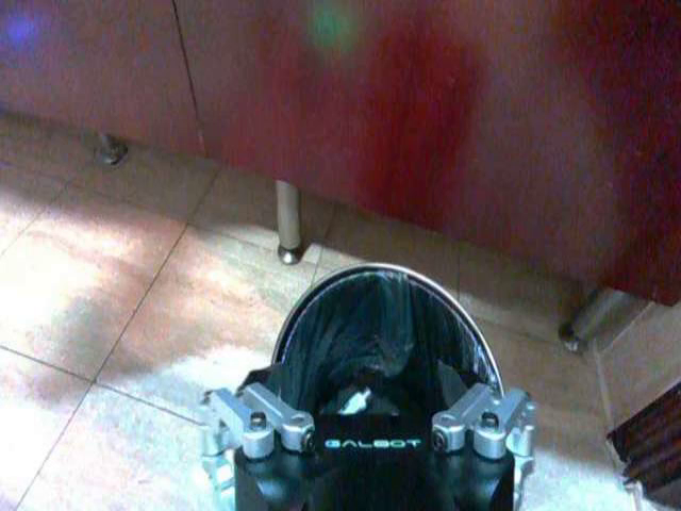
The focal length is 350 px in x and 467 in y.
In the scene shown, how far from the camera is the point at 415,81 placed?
46.5 cm

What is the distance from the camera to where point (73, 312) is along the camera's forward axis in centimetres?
72.4

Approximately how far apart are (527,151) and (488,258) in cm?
43.4

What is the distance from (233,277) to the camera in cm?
79.4

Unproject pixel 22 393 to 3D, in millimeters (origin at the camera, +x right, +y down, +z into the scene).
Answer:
(-594, 178, 638)

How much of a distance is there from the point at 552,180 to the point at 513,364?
36.1cm

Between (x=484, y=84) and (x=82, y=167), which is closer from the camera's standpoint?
(x=484, y=84)

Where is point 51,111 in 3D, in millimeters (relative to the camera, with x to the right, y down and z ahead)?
(-564, -221, 663)

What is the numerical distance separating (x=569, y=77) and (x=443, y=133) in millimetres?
156

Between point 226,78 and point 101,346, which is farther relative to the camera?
point 101,346

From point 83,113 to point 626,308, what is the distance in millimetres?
1073

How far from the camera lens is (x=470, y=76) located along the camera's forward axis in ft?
1.46

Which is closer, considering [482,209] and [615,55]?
[615,55]

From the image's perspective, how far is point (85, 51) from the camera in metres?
0.57

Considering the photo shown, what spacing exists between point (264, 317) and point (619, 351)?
72.6 centimetres

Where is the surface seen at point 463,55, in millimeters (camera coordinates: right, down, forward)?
(149, -196, 432)

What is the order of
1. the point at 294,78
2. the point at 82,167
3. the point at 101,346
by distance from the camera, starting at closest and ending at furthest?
the point at 294,78 → the point at 101,346 → the point at 82,167

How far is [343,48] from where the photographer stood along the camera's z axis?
18.36 inches

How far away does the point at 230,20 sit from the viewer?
484 mm

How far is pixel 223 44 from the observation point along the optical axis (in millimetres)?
505

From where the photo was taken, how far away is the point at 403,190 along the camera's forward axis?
56.6 centimetres

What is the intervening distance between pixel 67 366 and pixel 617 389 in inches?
42.43

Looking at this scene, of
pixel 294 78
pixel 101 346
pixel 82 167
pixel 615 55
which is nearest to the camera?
pixel 615 55
